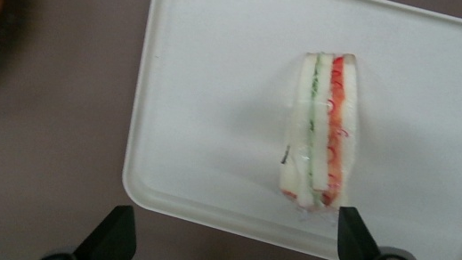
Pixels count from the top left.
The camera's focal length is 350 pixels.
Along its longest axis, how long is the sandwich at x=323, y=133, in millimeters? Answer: Estimated 135 millimeters.
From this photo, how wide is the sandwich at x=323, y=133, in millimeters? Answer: Just about 54 millimeters.
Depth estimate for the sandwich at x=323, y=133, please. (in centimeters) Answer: Roughly 27.6 centimeters.
